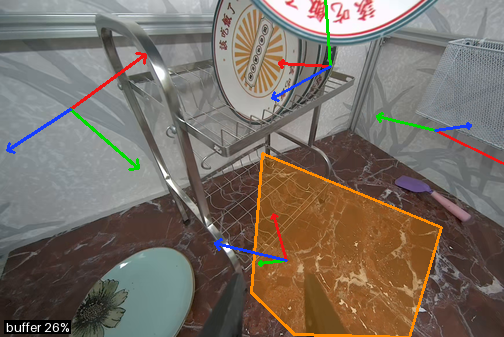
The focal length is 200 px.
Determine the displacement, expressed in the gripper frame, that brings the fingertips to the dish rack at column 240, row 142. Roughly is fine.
Left: 4 centimeters, then up: 2 centimeters, then forward: 13 centimeters.
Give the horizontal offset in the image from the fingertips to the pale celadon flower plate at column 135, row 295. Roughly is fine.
Left: 28 centimeters.
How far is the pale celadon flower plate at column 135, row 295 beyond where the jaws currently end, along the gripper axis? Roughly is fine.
Approximately 18 centimeters.
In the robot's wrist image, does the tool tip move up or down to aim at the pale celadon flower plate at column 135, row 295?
Down.
